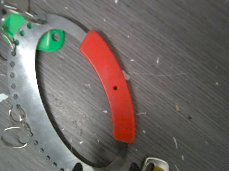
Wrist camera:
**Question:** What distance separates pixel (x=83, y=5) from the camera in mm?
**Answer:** 99

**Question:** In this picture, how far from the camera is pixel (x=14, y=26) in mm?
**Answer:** 99

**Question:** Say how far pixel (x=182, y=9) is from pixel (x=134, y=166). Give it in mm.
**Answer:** 106

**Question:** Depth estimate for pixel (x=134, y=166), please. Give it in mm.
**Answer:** 85

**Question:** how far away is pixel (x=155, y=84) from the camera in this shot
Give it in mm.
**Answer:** 101

